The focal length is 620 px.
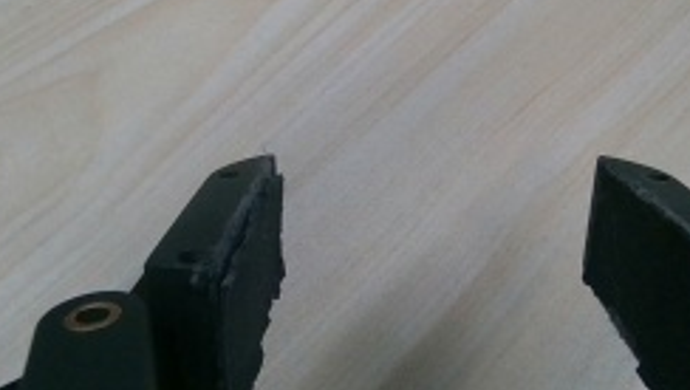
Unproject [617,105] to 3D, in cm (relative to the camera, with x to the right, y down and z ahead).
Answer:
(7.2, -2.4, 15.7)

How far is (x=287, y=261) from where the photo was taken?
5.67 inches

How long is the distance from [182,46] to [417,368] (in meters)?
0.10

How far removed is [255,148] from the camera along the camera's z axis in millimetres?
156

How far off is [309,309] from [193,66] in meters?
0.07

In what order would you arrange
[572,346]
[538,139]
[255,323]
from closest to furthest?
[255,323] → [572,346] → [538,139]

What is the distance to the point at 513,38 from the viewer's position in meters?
0.17

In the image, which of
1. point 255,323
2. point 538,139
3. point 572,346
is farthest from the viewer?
point 538,139

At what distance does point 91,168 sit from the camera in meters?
0.16

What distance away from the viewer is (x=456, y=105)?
0.16 metres

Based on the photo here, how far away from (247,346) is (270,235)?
0.02m

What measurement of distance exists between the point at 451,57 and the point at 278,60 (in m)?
0.05

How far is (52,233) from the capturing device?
149mm

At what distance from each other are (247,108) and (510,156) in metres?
0.07

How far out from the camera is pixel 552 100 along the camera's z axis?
0.520 feet

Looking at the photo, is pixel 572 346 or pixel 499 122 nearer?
pixel 572 346

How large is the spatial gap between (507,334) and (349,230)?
1.70 inches

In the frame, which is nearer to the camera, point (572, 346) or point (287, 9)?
point (572, 346)

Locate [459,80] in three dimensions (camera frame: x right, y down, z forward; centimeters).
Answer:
(3.1, -3.1, 16.2)

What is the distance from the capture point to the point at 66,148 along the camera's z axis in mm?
158

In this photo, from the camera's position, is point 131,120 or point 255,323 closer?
point 255,323

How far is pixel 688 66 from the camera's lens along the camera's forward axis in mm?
161

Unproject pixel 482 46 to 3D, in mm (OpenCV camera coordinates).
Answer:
(38, -41, 166)
